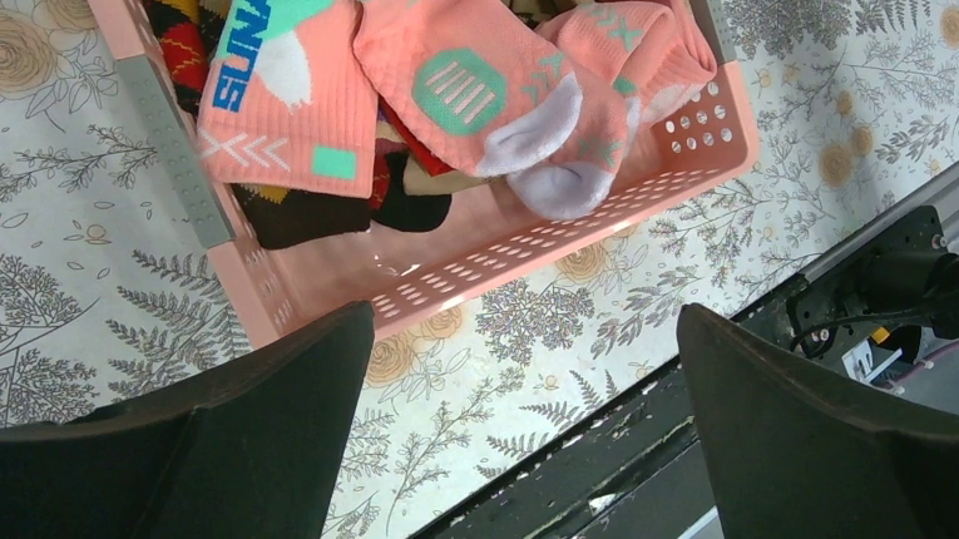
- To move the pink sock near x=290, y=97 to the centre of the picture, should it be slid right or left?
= right
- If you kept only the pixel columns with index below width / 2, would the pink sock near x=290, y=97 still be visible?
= yes
